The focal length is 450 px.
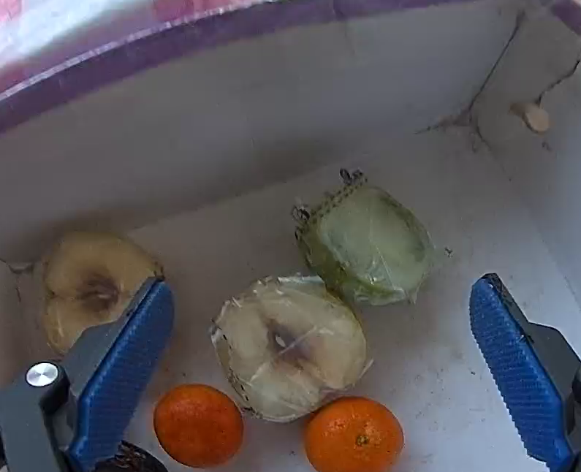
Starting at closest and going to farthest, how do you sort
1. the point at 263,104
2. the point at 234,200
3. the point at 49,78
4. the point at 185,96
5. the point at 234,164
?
the point at 49,78, the point at 185,96, the point at 263,104, the point at 234,164, the point at 234,200

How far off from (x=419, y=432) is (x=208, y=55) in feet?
0.624

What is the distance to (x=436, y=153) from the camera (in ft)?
0.811

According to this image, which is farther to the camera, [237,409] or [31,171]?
[237,409]

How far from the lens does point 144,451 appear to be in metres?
0.178

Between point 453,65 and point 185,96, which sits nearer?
point 185,96

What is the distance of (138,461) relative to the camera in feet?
0.559

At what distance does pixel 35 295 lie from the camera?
0.220 metres

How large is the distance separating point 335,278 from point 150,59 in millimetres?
110

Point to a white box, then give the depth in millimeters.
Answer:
(248, 114), 185 millimeters

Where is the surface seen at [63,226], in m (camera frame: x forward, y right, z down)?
(0.205, -0.114, -0.001)

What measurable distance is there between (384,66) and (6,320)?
23.1cm

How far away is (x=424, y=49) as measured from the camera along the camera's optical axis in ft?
0.588

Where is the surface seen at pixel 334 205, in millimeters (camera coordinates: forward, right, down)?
(197, 19, -13)

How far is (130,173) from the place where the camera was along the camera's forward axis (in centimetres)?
19.2

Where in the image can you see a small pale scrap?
(534, 118)

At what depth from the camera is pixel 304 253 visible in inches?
7.49

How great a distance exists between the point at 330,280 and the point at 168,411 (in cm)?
9.0

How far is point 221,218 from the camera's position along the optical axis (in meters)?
0.236
